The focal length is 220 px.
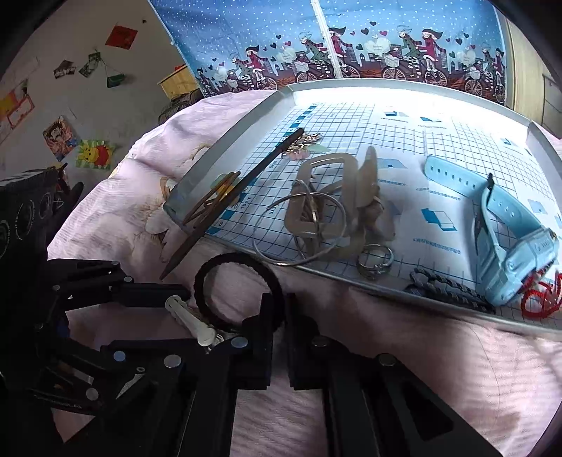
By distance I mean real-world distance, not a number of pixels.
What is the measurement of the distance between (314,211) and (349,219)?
0.02 m

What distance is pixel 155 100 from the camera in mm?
1586

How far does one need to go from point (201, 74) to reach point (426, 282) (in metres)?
1.26

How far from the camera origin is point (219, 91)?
909 millimetres

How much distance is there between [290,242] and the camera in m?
0.13

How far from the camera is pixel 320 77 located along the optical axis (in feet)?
2.21

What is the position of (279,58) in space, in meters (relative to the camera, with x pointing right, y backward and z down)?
(0.008, -0.653, -0.777)

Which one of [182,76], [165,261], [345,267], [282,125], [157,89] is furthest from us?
[157,89]

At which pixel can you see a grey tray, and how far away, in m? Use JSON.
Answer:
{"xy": [225, 141], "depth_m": 0.200}

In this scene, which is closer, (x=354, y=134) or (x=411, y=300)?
(x=411, y=300)

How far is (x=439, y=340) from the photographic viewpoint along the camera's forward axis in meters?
0.07

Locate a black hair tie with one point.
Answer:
(211, 267)

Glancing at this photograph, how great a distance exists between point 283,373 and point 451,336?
0.267 ft

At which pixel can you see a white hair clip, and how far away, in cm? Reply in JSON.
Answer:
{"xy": [190, 318], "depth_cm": 12.0}

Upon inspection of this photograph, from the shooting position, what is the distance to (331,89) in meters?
0.22

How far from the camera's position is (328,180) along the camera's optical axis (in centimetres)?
15.0

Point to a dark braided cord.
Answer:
(446,285)

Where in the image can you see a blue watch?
[506,225]

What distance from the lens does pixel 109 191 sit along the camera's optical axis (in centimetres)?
28.1

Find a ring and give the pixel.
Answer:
(374, 260)

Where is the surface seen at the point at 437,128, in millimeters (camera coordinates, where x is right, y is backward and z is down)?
(161, -148, -117)

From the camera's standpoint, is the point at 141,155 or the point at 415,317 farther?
the point at 141,155

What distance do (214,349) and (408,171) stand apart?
16.2 centimetres
